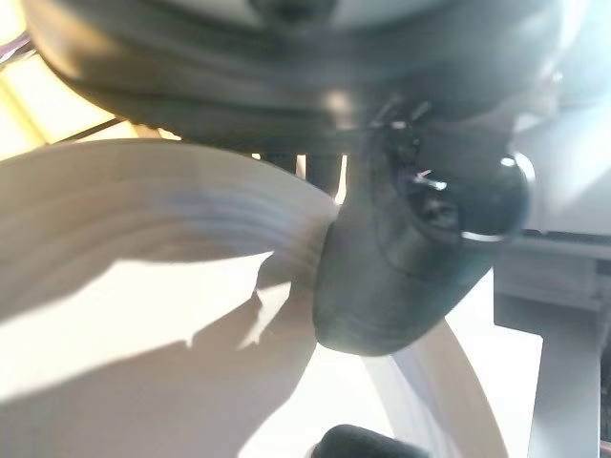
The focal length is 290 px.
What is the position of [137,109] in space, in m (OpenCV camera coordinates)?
(-0.038, -0.027, 0.061)

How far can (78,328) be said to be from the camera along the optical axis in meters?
0.07

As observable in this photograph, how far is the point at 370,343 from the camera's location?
77 millimetres

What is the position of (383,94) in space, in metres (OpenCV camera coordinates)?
(0.009, -0.021, 0.041)

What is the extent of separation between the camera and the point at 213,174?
88 mm

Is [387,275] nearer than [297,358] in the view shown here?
Yes

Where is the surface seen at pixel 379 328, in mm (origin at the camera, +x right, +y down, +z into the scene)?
(15, 22, 72)

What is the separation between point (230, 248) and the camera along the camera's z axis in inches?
3.59

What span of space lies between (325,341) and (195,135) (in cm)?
7.0

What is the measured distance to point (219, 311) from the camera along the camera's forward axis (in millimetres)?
85

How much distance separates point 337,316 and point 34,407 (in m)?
0.07

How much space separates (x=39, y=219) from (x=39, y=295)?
1.8 centimetres

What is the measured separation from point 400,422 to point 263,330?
0.171 ft

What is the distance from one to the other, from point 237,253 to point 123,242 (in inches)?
1.20

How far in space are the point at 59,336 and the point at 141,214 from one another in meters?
0.04

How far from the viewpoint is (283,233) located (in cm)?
9.6

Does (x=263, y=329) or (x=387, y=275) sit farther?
(x=263, y=329)

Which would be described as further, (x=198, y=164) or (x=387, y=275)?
(x=198, y=164)

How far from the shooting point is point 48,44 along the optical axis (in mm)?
33

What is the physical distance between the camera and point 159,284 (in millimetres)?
81

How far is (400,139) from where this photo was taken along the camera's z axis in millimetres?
64
